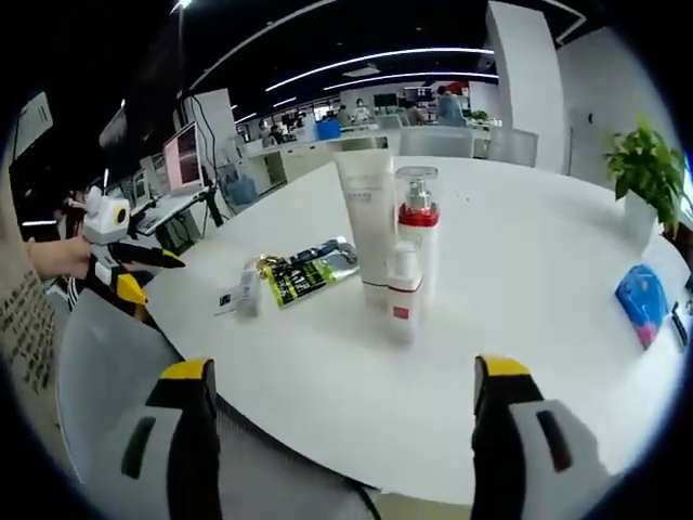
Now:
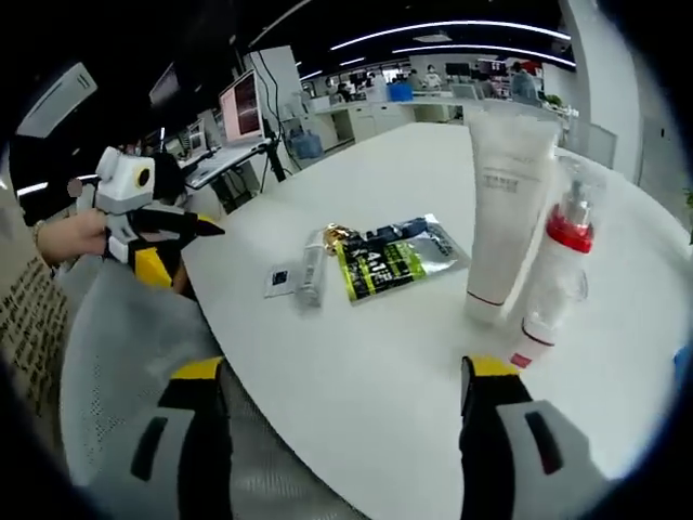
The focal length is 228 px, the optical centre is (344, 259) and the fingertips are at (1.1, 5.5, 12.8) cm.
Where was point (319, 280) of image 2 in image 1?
[255, 295]
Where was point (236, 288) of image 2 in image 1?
[191, 312]
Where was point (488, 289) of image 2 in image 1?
[374, 275]
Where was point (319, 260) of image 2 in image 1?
[254, 281]
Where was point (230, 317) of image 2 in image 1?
[189, 334]
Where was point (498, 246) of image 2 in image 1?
[368, 241]
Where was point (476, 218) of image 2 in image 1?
[352, 226]
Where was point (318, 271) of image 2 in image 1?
[253, 289]
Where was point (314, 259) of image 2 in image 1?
[249, 280]
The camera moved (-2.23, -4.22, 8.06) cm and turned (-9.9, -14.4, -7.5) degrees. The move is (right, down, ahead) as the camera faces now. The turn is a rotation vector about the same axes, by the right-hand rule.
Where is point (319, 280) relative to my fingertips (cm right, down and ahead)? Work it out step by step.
Match in image 1: (255, 295)
Lens distortion: small
Corrected for the turn = (255, 295) rotated by (9.9, 14.4, 7.5) degrees = (316, 247)
Parallax in y = 247 - 280 = -33 px
Pixels from centre = 247 - 259 = -12 px
Depth = (focal length * move down - pixels from centre * move ahead) / parallax = (228 * (-4.22) - (-12) * 8.06) / (-33) = (-962.16 - (-96.72)) / (-33) = -865.44 / (-33) = 26.2 cm
Right of the camera = (x - centre x) * depth / focal length = (319 - 344) * 26.2 / 228 = -2.9 cm
Down from the camera = (y - centre y) * depth / focal length = (280 - 259) * 26.2 / 228 = 2.4 cm
From the fingertips = (right, down, depth) - fingertips = (-2.9, 2.4, 26.2) - (1.1, 5.5, 12.8) = (-4.0, -3.1, 13.4) cm
Between the fingers? no
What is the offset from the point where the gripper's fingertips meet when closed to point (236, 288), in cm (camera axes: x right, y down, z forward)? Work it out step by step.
Match in image 1: (191, 312)
Lens distortion: too large to triangulate
Estimated depth ~ 31.8 cm
Right of the camera ~ -16.4 cm
Down from the camera ~ 4.5 cm
From the fingertips = (right, down, depth) - fingertips = (-16.4, 4.5, 31.8) - (1.1, 5.5, 12.8) = (-17.5, -1.0, 19.0) cm
Between the fingers? no
